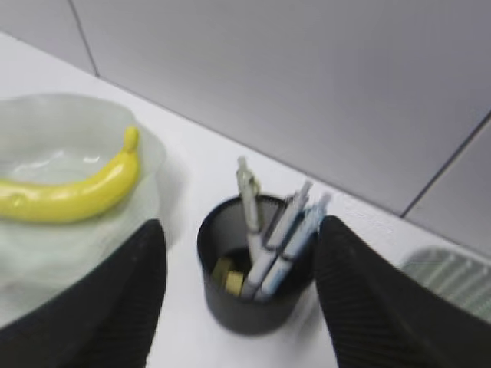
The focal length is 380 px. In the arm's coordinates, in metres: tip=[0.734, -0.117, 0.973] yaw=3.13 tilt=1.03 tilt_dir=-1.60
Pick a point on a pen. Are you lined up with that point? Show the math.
Pen: at (284, 264)
Where the gripper would land if it went straight down: (231, 350)
Error right in the picture ≈ 0.033 m
Error up in the picture ≈ 0.040 m
Picture right, in the arm's axes = (cos(yaw), sin(yaw)) = (cos(3.13), sin(3.13)) = (-1.000, 0.012)
Picture up, in the arm's axes = (-sin(yaw), cos(yaw)) = (-0.012, -1.000)
Move = error right · picture right + error up · picture up = 0.033 · (-1.000, 0.012) + 0.040 · (-0.012, -1.000) = (-0.033, -0.040) m
Goal = tip + move = (0.734, -0.117) + (-0.033, -0.040) = (0.701, -0.157) m
Distance to move = √((-0.033)² + (-0.040)²) = 0.052 m
Lined up (within 0.02 m)? 0.052 ≥ 0.02, so no
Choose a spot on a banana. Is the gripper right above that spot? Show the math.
Banana: at (70, 202)
Where the gripper would land if it went straight down: (231, 350)
Error right in the picture ≈ -0.131 m
Error up in the picture ≈ 0.106 m
Picture right, in the arm's axes = (cos(yaw), sin(yaw)) = (cos(3.13), sin(3.13)) = (-1.000, 0.012)
Picture up, in the arm's axes = (-sin(yaw), cos(yaw)) = (-0.012, -1.000)
Move = error right · picture right + error up · picture up = -0.131 · (-1.000, 0.012) + 0.106 · (-0.012, -1.000) = (0.130, -0.108) m
Goal = tip + move = (0.734, -0.117) + (0.130, -0.108) = (0.864, -0.225) m
Distance to move = √(0.130² + (-0.108)²) = 0.169 m
Lined up (within 0.02 m)? 0.169 ≥ 0.02, so no
